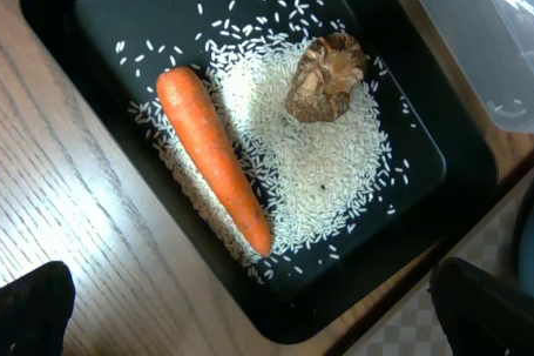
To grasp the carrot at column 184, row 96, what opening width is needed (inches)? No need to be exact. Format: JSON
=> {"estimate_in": 1}
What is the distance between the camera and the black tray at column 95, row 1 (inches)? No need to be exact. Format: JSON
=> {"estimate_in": 10}
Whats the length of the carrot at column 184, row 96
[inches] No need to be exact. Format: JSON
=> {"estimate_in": 5}
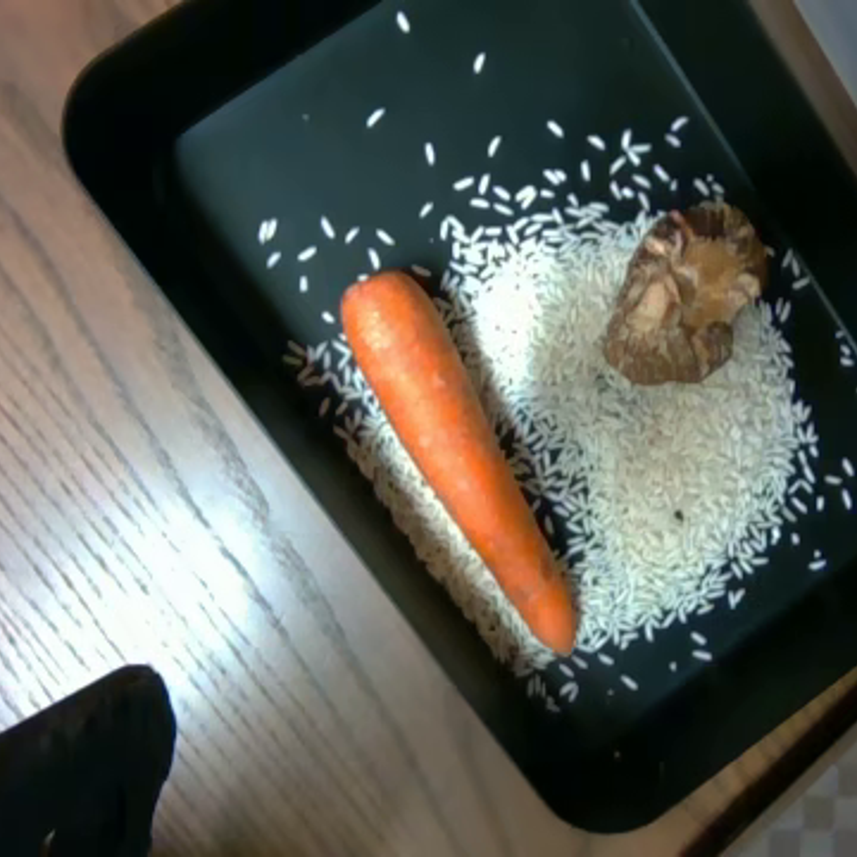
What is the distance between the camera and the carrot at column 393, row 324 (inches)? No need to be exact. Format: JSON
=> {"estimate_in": 9}
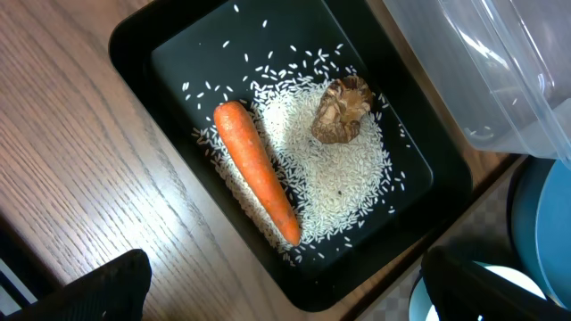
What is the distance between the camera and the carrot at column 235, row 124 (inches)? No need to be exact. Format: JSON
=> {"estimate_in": 9}
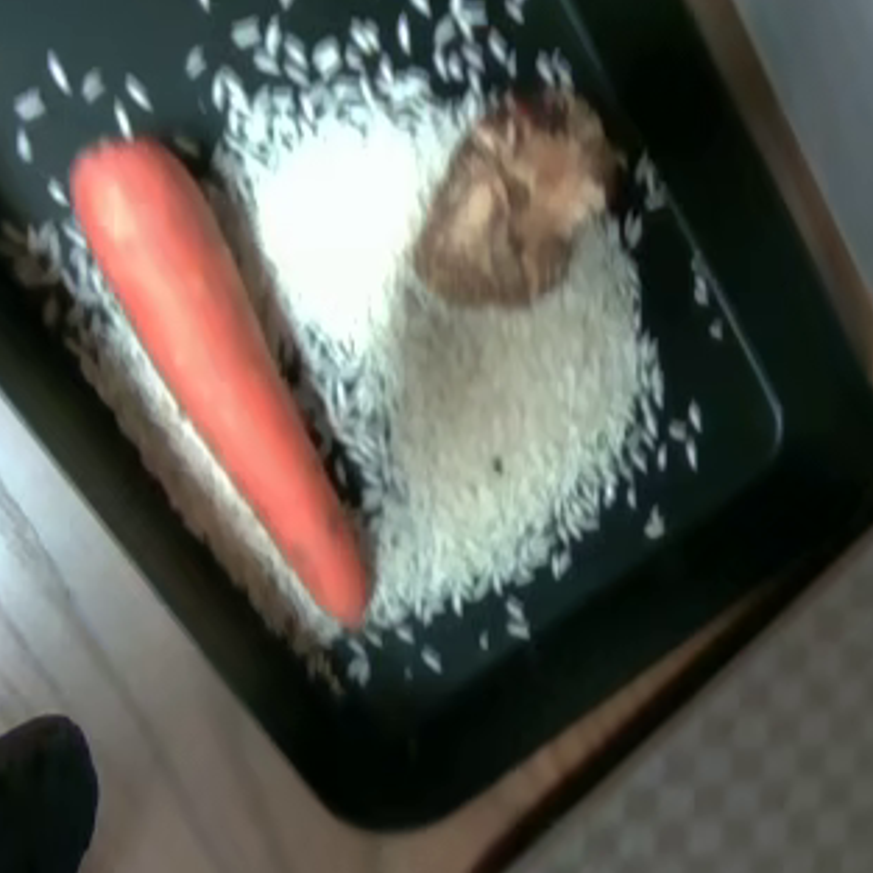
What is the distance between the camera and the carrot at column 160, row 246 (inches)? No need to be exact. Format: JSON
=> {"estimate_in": 8}
